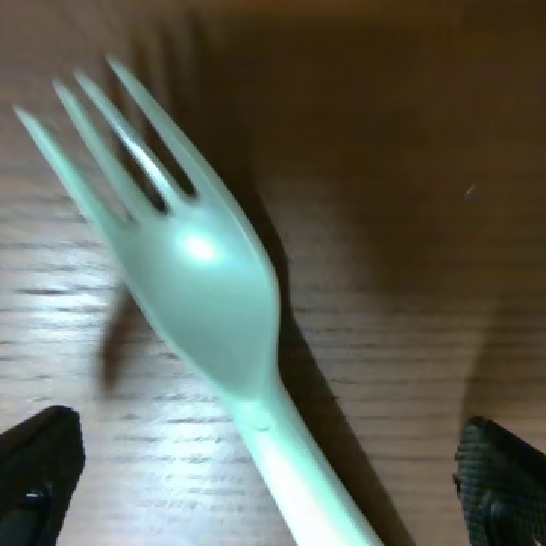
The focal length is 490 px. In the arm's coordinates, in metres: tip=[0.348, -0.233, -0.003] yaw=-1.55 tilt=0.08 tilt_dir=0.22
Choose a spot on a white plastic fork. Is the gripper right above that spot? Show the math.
White plastic fork: at (197, 270)
Where the gripper would land: (264, 441)
Error right in the picture ≈ -0.011 m
Error up in the picture ≈ 0.035 m
Picture right, in the arm's axes = (cos(yaw), sin(yaw)) = (cos(-1.55), sin(-1.55)) = (0.021, -1.000)
Picture up, in the arm's axes = (-sin(yaw), cos(yaw)) = (1.000, 0.021)
Move = error right × picture right + error up × picture up = -0.011 × (0.021, -1.000) + 0.035 × (1.000, 0.021) = (0.035, 0.012) m
Goal = tip + move = (0.348, -0.233) + (0.035, 0.012) = (0.383, -0.221) m
Distance to move = √(0.035² + 0.012²) = 0.037 m
Lined up (within 0.02 m)? 0.037 ≥ 0.02, so no
